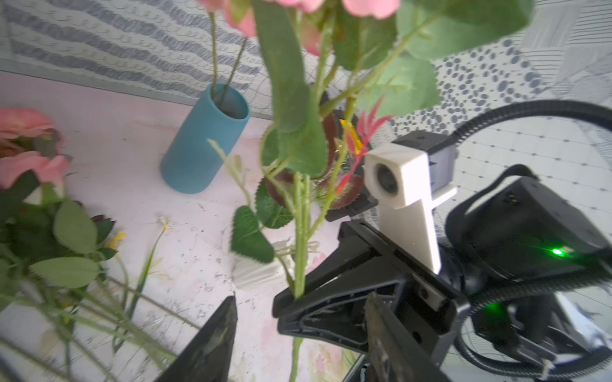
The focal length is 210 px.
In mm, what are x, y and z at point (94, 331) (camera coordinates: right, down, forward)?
(-274, 181, 284)

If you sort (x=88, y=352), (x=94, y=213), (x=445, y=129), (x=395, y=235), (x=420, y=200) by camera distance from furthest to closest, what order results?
(x=445, y=129) > (x=94, y=213) > (x=88, y=352) > (x=395, y=235) > (x=420, y=200)

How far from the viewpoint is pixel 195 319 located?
0.362m

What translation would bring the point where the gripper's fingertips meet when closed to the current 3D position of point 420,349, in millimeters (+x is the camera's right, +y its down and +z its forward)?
(36, -4, -30)

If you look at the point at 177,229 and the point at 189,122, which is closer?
the point at 189,122

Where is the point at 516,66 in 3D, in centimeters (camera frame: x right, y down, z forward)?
(53.8, -28.0, 53.5)

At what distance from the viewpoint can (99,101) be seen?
40.4 cm

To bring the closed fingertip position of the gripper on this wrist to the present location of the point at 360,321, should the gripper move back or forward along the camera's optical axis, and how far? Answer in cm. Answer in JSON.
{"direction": "forward", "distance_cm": 5.8}

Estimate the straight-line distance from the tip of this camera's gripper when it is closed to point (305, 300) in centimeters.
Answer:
4.2

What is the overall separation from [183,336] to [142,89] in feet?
1.594

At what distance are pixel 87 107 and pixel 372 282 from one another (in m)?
0.536

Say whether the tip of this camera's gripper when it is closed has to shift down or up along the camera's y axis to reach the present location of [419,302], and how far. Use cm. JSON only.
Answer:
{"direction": "down", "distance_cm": 2.4}

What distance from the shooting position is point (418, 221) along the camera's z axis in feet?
0.458

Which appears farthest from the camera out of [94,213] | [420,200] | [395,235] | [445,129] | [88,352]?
[445,129]

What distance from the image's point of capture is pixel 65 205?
25.8 centimetres

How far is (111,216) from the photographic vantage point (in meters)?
0.345

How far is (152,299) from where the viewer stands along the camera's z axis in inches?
13.24

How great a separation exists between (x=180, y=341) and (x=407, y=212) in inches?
15.32

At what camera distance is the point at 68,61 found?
38.7 cm

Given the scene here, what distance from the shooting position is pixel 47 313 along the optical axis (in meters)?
0.261

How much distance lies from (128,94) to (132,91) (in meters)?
0.029

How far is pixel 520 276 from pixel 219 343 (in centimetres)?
20.5

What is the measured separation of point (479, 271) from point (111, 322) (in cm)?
43.7

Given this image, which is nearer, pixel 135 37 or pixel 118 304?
pixel 118 304

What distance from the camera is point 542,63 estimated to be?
0.504m

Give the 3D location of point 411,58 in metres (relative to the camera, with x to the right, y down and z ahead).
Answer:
(0.048, -0.052, 0.093)

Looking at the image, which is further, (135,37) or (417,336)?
(135,37)
